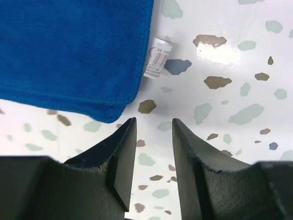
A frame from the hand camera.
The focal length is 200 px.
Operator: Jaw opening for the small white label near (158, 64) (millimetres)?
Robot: 12 mm.
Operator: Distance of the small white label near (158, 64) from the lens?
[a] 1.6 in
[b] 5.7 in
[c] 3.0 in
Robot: [b] 5.7 in
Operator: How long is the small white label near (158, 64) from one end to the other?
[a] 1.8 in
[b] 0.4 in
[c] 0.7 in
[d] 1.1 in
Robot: [d] 1.1 in
